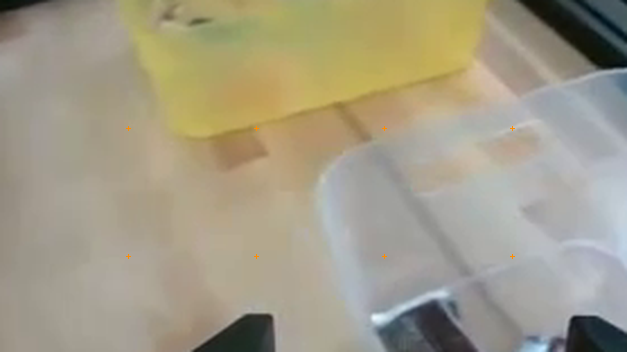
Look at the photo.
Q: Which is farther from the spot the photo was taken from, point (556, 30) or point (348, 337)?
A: Point (556, 30).
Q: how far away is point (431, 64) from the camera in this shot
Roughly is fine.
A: Roughly 39cm.
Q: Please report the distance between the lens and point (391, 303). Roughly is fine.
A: Roughly 29cm.
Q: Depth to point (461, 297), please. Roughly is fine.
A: Roughly 29cm.
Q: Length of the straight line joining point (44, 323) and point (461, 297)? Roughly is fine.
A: Roughly 17cm.
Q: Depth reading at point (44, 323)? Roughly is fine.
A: Roughly 30cm.
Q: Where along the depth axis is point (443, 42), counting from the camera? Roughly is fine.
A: Roughly 38cm.
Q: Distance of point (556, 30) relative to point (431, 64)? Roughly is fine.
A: Roughly 9cm.
